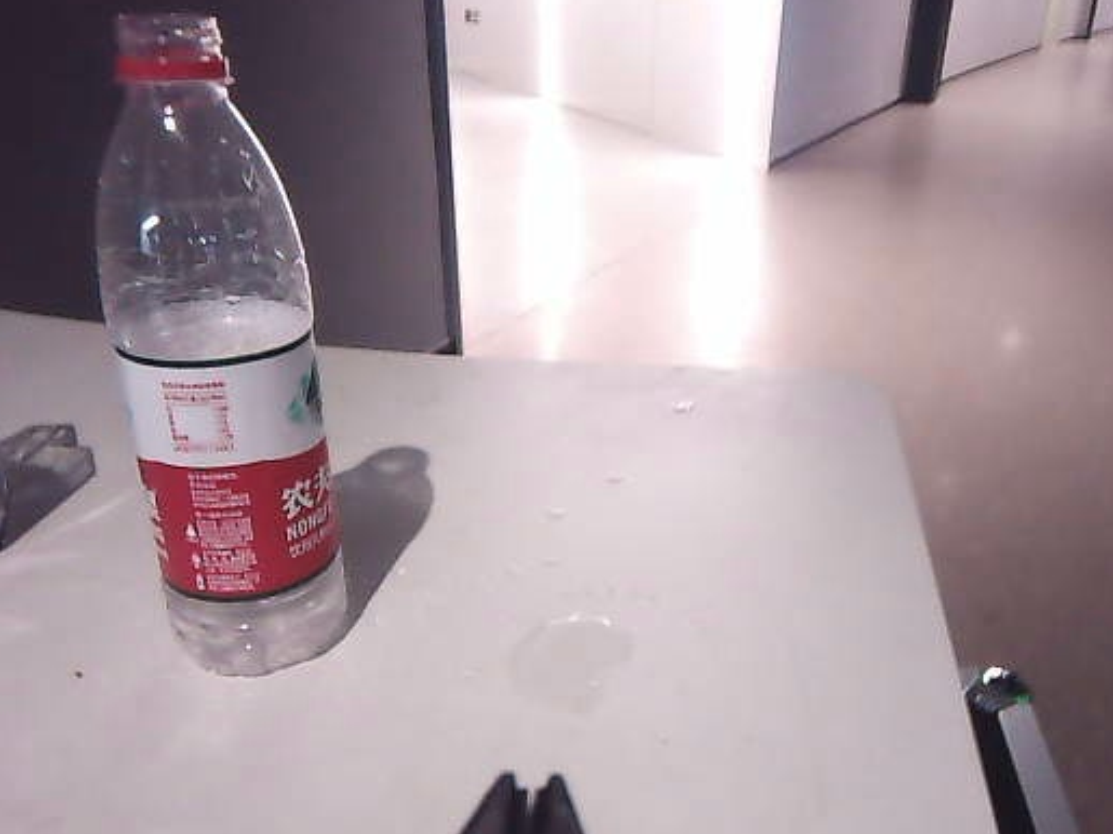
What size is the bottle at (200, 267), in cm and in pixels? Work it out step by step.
Real size ≈ 22.7 cm
Edge pixels: (150, 17), (280, 667)
Size in pixels = √((280 - 150)² + (667 - 17)²) = 663 px
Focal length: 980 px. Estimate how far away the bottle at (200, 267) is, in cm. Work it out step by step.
Depth = focal length · real size / size in pixels = 980 · 22.7 / 663 = 33.6 cm
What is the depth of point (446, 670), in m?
0.377
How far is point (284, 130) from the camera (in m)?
1.920
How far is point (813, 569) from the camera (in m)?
0.445
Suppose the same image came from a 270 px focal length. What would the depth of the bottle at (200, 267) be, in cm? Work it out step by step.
Depth = focal length · real size / size in pixels = 270 · 22.7 / 663 = 9.2 cm
